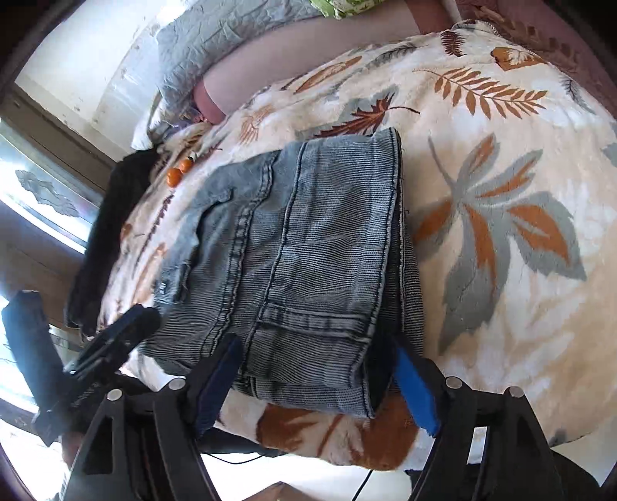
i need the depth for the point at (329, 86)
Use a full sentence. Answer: In this image, the depth of the point at (329, 86) is roughly 11.9in.
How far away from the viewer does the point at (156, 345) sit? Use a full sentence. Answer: The distance from the camera to the point at (156, 345) is 5.9in.
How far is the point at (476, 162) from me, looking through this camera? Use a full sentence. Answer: In camera coordinates, the point at (476, 162) has a depth of 5.2in.
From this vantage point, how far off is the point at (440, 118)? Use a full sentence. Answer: From the viewpoint of this photo, the point at (440, 118) is 6.5in away.
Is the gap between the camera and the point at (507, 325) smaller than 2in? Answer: nope
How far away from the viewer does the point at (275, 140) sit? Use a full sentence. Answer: Seen from the camera, the point at (275, 140) lies at a depth of 10.7in.
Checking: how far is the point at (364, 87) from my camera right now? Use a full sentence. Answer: From the lens, the point at (364, 87) is about 9.8in away.
